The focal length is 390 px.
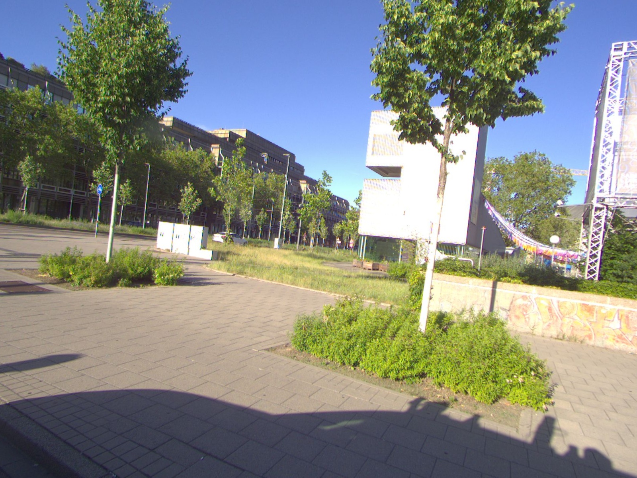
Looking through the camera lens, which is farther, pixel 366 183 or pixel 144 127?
pixel 366 183

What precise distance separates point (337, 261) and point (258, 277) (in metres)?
24.6

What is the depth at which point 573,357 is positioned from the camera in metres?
6.22

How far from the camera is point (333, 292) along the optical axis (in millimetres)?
10336

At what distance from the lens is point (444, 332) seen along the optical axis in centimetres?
594

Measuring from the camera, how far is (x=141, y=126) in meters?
9.03

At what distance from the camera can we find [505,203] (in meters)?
66.3

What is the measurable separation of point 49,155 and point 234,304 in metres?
53.6

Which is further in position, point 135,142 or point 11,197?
point 11,197

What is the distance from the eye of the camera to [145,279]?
348 inches

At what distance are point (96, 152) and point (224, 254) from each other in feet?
158

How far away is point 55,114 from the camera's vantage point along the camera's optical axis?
178ft

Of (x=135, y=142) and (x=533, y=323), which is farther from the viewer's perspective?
(x=135, y=142)

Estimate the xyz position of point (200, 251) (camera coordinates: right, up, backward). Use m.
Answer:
(-5.62, -0.61, -18.80)

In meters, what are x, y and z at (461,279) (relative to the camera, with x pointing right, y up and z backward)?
(3.15, -0.86, -8.62)

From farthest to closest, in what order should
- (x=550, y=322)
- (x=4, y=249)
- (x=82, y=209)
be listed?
(x=82, y=209)
(x=4, y=249)
(x=550, y=322)

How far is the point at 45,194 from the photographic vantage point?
2444 inches

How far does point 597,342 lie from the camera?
731cm

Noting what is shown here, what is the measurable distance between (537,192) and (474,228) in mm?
50345

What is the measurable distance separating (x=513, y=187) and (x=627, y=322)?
65.1m

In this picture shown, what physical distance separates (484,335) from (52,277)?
8.30 m

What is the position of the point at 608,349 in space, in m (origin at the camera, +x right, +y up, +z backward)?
(5.35, -1.97, -7.16)

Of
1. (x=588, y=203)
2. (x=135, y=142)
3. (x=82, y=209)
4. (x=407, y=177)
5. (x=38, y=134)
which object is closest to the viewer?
(x=135, y=142)
